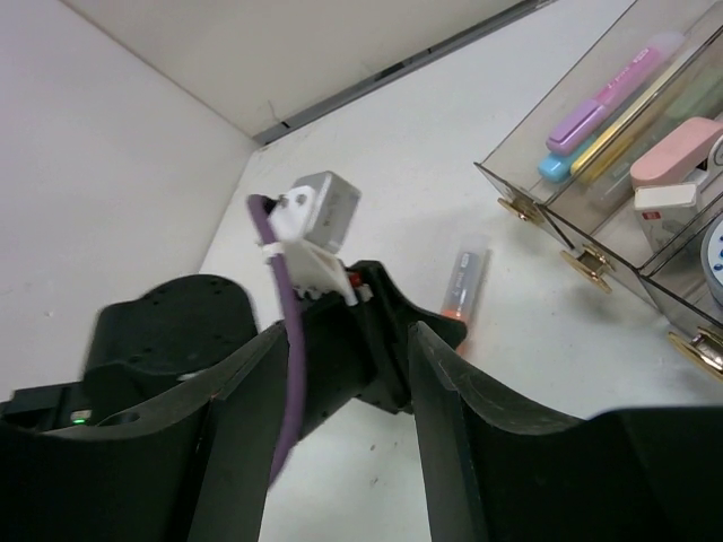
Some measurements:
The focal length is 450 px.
Tell me which way, left or right, the TCP should go for the orange highlighter at pixel column 470, row 264.
Answer: Right for the orange highlighter at pixel column 470, row 264.
Right or left: which way to slide the gripper toward the pink highlighter at pixel column 591, row 113?
Answer: That's right.
how far left or right do the fingers have to go to be in line with the blue highlighter at pixel column 554, row 168
Answer: It comes to 154 millimetres to the right.
Compared with the jaws, is the yellow highlighter at pixel column 606, row 149 on the left or the right?
Answer: My answer: right.
